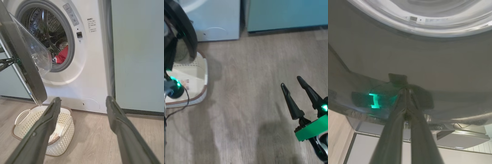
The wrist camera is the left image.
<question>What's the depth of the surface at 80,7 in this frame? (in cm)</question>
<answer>In camera coordinates, the surface at 80,7 has a depth of 39.6 centimetres.</answer>
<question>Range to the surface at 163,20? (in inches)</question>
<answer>The surface at 163,20 is at a depth of 13.6 inches.</answer>
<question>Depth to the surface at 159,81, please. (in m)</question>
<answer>From the lens, the surface at 159,81 is about 0.466 metres away.</answer>
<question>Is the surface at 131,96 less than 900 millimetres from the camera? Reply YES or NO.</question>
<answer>YES</answer>
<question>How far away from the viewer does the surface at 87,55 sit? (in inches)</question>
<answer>The z-distance from the camera to the surface at 87,55 is 19.8 inches.</answer>
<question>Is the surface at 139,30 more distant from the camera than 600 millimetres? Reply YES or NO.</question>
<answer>NO</answer>
